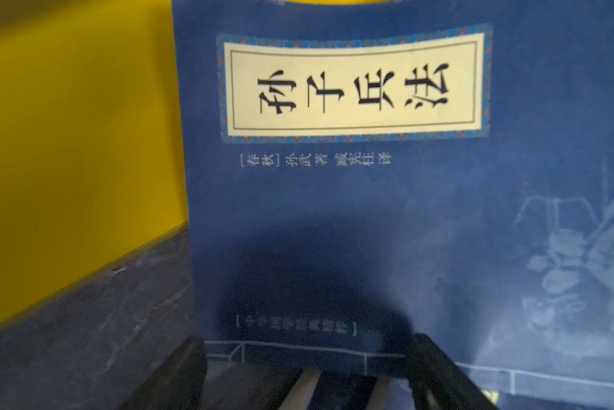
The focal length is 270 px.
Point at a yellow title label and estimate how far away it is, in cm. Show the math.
Position in the image: (409, 88)
Opposite edges: (226, 91), (482, 81)
Size in pixels = √((482 − 226)² + (91 − 81)²) = 256 px
Real size ≈ 9.2 cm
Distance from the camera = focal length × real size ÷ size in pixels = 270 × 9.2 ÷ 256 = 9.7 cm
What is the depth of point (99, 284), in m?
0.119
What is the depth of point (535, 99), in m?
0.091
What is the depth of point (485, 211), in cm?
9.2
